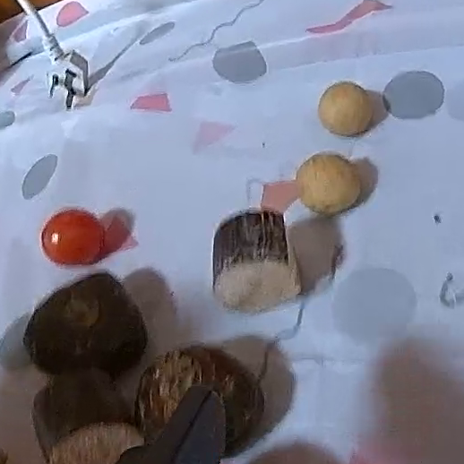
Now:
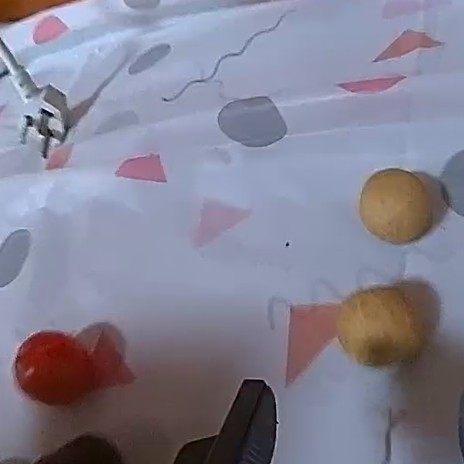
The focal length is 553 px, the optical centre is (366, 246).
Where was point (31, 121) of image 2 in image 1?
[58, 80]
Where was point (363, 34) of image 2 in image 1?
[331, 3]
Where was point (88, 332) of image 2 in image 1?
[104, 216]
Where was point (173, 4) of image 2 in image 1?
out of view
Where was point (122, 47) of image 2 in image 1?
[134, 26]
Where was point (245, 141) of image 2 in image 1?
[234, 79]
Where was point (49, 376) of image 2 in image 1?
[71, 242]
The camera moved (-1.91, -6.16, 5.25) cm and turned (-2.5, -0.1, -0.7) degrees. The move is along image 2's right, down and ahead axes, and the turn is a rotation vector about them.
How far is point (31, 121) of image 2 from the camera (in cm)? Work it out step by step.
Same point in image 1: (58, 80)
Lens distortion: too large to triangulate
Estimated depth ~ 28.1 cm
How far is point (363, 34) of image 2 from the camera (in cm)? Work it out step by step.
Same point in image 1: (331, 3)
Lens distortion: too large to triangulate
Estimated depth ~ 27.4 cm
